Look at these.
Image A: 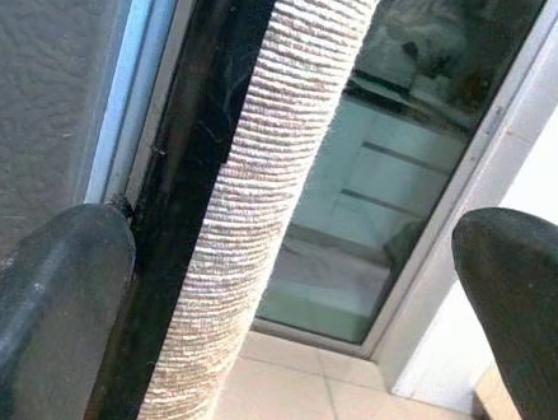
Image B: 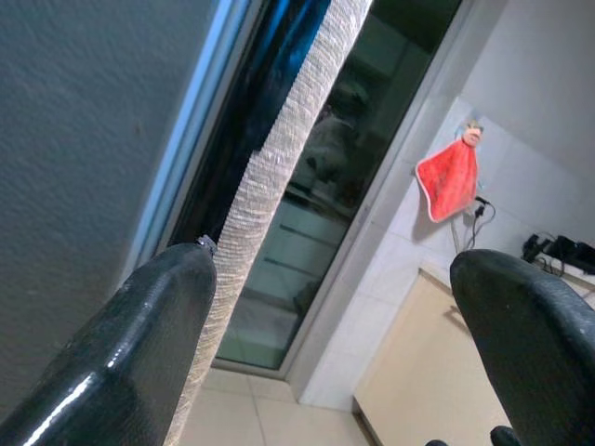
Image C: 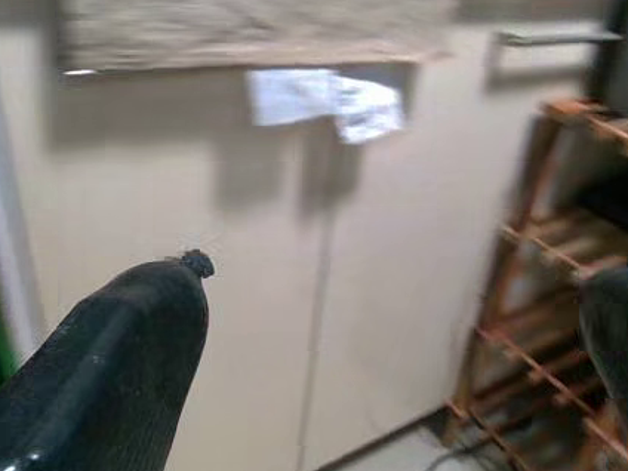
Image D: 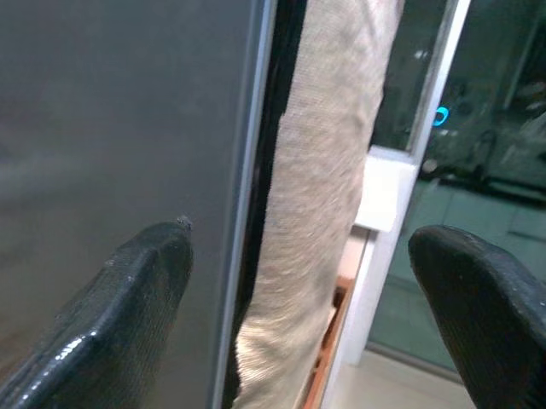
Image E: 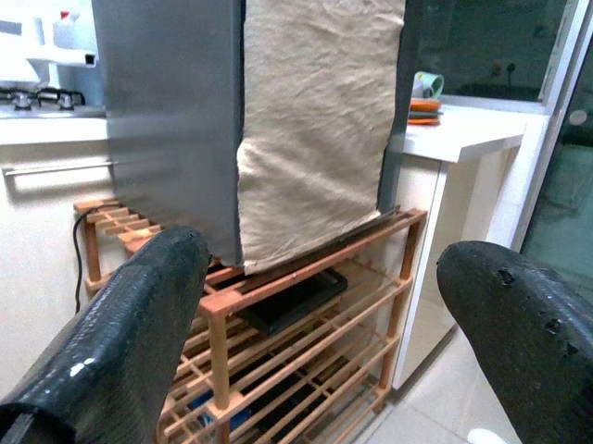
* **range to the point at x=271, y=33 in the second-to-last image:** 169 mm
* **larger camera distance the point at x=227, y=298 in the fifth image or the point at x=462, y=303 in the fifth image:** the point at x=227, y=298 in the fifth image
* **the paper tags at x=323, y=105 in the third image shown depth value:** 511 mm
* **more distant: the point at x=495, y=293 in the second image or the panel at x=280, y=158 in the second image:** the panel at x=280, y=158 in the second image
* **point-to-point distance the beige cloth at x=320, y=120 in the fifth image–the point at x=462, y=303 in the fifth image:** 432 mm
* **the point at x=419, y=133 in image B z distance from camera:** 1155 mm
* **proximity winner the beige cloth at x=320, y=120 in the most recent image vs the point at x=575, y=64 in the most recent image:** the beige cloth at x=320, y=120 in the most recent image
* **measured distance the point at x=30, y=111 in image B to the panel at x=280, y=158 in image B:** 69 mm
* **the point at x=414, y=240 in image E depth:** 842 mm
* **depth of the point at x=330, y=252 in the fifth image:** 610 mm
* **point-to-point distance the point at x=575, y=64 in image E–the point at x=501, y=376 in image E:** 1221 mm
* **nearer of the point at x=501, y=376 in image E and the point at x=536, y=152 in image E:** the point at x=501, y=376 in image E
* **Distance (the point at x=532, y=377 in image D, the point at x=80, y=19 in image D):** 248 mm
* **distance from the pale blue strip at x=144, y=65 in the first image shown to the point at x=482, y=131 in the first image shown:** 1133 mm
